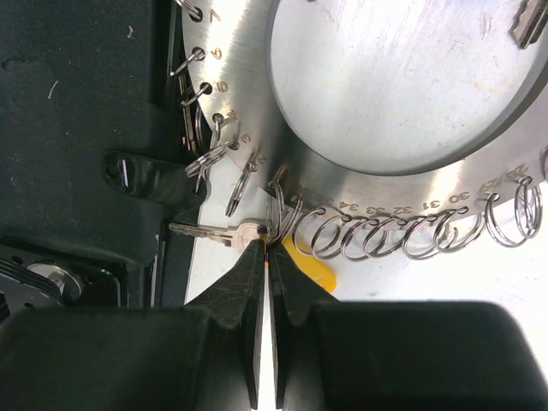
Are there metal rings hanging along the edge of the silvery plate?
Yes, there are.

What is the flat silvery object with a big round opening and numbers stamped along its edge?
It is a metal key holder plate with numbered holes for rings.

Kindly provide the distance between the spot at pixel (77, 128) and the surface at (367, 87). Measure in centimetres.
~11.5cm.

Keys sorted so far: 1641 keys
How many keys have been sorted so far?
So far, 1641 keys have been sorted.

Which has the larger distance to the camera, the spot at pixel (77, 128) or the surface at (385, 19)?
The spot at pixel (77, 128).

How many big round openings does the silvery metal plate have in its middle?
Just one.

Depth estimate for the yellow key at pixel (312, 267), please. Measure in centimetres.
~16.0cm.

